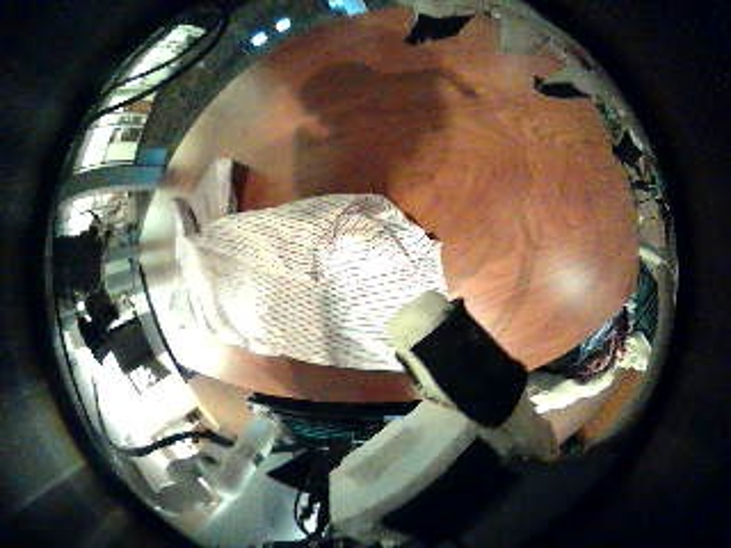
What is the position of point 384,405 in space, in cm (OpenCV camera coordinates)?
(5.3, 29.0, 30.7)

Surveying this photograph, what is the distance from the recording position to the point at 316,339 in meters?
0.17

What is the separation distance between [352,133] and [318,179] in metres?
0.06

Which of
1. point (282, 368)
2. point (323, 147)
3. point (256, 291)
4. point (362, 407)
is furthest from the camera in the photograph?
point (362, 407)

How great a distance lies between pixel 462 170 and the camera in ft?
0.42

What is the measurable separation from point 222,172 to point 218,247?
0.09 m

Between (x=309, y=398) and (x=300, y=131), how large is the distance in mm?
383

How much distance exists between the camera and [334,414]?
32.0cm

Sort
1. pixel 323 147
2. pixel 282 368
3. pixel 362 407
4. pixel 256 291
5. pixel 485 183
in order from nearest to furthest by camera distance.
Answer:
pixel 485 183 → pixel 323 147 → pixel 256 291 → pixel 282 368 → pixel 362 407

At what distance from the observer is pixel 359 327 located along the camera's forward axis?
16.2 cm

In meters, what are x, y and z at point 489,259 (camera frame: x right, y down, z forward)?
(0.121, -0.010, 0.136)

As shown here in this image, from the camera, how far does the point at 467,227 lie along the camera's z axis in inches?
5.38

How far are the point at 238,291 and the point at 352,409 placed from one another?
34.8 cm

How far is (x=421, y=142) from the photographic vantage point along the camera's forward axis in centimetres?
13.1

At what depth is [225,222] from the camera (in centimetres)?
16.6

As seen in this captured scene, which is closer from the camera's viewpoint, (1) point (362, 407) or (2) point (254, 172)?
(2) point (254, 172)

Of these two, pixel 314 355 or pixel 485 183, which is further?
pixel 314 355

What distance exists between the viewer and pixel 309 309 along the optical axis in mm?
169

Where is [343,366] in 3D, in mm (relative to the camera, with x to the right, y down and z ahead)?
(-17, 105, 171)

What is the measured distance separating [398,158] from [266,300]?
19.7 cm

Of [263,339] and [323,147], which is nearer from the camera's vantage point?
[323,147]

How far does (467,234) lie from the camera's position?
138 mm

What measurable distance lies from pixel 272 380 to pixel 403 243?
0.32m
